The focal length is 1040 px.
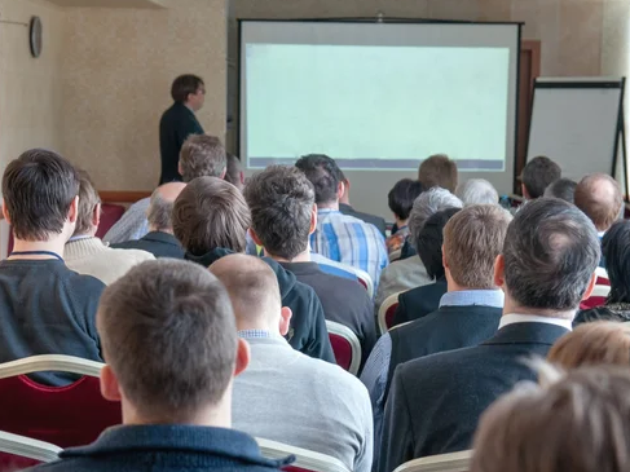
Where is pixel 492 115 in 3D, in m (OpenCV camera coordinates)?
(1.78, -1.21, 10.48)

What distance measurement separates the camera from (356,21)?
1036cm

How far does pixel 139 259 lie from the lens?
331 centimetres

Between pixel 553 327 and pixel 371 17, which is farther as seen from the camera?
pixel 371 17

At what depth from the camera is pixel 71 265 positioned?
3.30m

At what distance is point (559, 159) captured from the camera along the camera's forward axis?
1056 centimetres

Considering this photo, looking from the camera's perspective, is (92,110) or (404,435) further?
(92,110)

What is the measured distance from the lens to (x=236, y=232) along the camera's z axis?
3.17 metres

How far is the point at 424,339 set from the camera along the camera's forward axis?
260 centimetres

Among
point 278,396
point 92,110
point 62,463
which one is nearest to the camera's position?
point 62,463

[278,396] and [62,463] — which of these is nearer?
[62,463]

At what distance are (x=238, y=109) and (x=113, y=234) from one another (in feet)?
18.6

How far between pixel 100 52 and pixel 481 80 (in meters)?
3.77

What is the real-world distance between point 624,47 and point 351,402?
9581mm

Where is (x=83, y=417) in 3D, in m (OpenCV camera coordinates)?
(-0.45, 0.36, 2.04)

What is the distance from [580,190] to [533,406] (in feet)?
13.5

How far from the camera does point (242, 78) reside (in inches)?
407

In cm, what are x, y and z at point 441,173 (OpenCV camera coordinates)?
(74, -36, 607)

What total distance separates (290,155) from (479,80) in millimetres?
2028

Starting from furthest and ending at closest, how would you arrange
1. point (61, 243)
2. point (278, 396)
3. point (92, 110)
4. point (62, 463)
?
1. point (92, 110)
2. point (61, 243)
3. point (278, 396)
4. point (62, 463)

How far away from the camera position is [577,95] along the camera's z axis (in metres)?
10.5

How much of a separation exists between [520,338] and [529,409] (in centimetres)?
129

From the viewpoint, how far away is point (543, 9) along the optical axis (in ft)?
35.5
